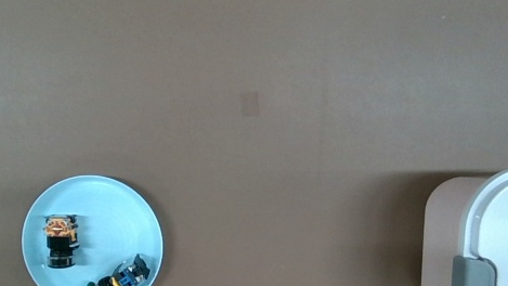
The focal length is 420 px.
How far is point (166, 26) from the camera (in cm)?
52.7
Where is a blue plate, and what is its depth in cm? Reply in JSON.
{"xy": [102, 213], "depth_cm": 55.8}
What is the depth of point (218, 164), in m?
0.547
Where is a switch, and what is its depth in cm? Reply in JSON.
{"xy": [60, 238], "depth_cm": 53.4}
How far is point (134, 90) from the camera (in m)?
0.538
